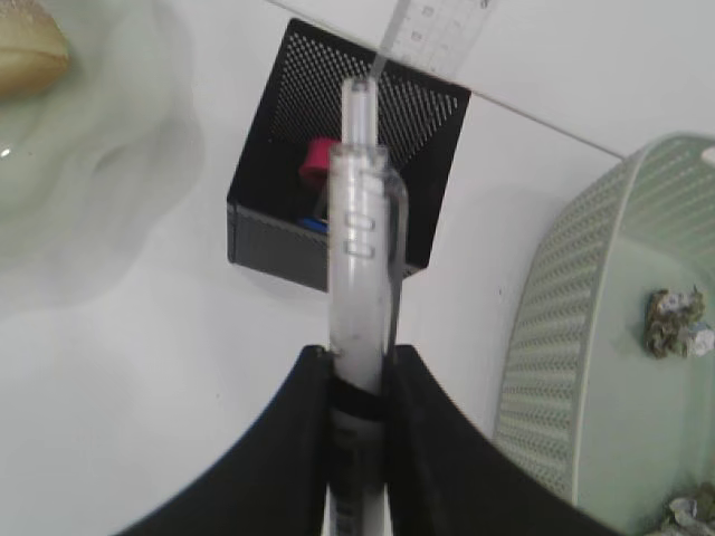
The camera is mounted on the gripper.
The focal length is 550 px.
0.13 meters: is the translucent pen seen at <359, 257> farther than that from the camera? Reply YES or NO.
NO
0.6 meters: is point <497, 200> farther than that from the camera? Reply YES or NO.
NO
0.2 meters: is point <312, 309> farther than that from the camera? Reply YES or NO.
YES
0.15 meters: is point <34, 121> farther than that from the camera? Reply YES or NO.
YES
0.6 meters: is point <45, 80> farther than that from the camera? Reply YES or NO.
NO
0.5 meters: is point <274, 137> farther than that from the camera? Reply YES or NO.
NO
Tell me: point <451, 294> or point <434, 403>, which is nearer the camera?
That's point <434, 403>.
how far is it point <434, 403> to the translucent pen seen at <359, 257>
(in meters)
Around 0.029 meters.
